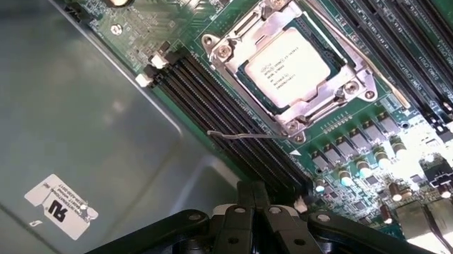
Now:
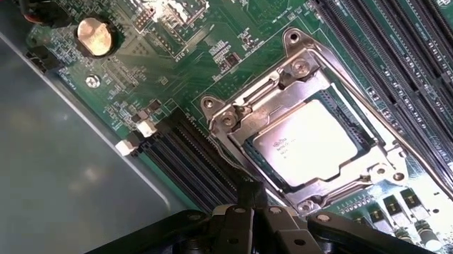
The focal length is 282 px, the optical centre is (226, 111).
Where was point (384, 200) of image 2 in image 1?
[360, 118]
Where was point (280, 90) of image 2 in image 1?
[263, 22]
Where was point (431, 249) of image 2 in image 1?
[404, 162]
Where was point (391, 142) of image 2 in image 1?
[360, 63]
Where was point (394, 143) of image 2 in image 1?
[362, 63]
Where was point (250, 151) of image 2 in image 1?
[243, 79]
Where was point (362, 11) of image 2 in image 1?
out of view
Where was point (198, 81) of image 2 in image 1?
[198, 22]
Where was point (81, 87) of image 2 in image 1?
[108, 35]
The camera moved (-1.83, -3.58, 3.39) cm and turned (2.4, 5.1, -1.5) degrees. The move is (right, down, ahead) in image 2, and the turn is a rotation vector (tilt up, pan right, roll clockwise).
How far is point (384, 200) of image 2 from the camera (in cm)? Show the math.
Same point in image 1: (360, 118)
Lens distortion: small
Corrected for the turn = (360, 118) rotated by (-2.4, -5.1, 1.5) degrees = (330, 132)
Shift in y = 132 - 200 = -68 px
Pixels from centre = 132 - 111 = 21 px
Depth = (focal length * move down - pixels from centre * move ahead) / shift = (282 * (-3.58) - 21 * 3.39) / (-68) = (-1009.56 - 71.19) / (-68) = -1080.75 / (-68) = 15.9 cm
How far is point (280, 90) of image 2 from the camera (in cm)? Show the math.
Same point in image 1: (263, 22)
Lens distortion: small
Corrected for the turn = (263, 22) rotated by (-2.4, -5.1, 1.5) degrees = (240, 36)
Shift in y = 36 - 90 = -54 px
Pixels from centre = 36 - 111 = -75 px
Depth = (focal length * move down - pixels from centre * move ahead) / shift = (282 * (-3.58) - (-75) * 3.39) / (-54) = (-1009.56 - (-254.25)) / (-54) = -755.31 / (-54) = 14.0 cm
